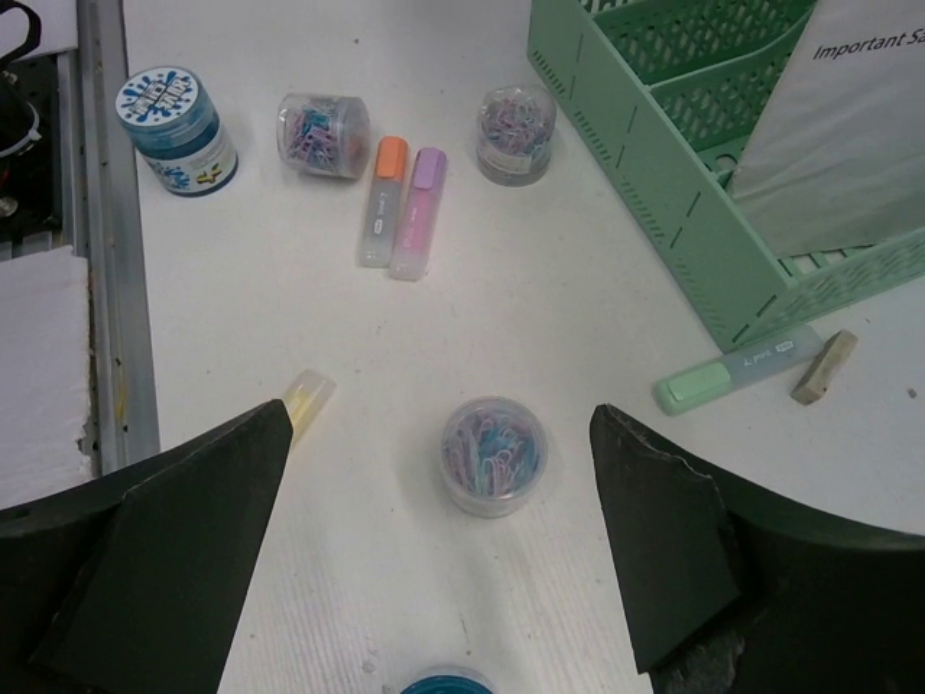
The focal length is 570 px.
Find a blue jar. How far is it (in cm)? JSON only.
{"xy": [165, 109], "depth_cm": 39.3}
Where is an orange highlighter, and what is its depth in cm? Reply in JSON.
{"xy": [383, 210], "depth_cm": 42.2}
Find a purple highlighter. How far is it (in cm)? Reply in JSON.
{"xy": [415, 234], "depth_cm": 41.3}
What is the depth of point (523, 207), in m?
0.44
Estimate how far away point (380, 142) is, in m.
0.45
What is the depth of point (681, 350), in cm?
38.5
